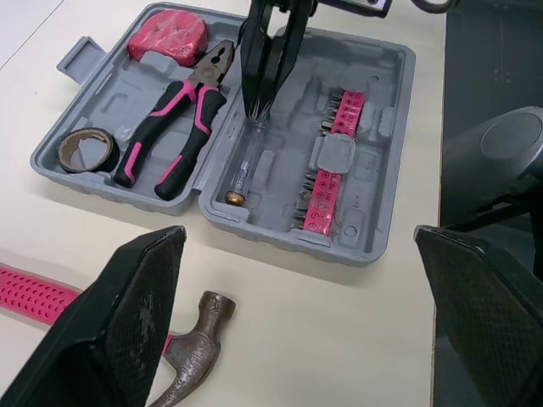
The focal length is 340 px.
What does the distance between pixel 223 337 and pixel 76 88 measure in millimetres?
246

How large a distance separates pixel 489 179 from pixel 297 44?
10.53 inches

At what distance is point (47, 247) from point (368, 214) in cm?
21.5

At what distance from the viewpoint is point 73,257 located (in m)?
0.216

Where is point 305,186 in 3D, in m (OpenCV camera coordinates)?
(0.022, -0.012, 0.226)

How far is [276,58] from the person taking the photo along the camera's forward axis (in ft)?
0.676

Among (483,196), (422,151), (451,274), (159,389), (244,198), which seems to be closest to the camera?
(451,274)

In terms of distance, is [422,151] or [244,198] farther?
[422,151]

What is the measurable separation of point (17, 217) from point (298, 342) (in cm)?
20.8

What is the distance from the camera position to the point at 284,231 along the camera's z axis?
216 millimetres

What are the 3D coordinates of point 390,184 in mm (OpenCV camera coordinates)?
(79, -14, 224)

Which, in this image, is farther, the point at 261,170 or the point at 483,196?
the point at 483,196

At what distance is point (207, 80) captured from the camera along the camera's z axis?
26.9 centimetres

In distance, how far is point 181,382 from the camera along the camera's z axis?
0.178 meters

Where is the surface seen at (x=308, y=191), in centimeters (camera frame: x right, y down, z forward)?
(2.4, -0.9, 22.5)

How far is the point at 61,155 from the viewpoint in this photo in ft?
0.772

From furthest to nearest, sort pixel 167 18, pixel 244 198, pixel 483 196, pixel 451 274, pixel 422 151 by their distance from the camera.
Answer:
1. pixel 483 196
2. pixel 167 18
3. pixel 422 151
4. pixel 244 198
5. pixel 451 274

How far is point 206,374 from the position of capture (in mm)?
185

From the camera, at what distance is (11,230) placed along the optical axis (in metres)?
0.225

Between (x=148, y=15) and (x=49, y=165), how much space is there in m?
0.174

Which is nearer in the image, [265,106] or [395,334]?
[395,334]

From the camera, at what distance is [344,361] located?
0.623 ft

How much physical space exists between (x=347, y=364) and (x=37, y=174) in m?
0.251
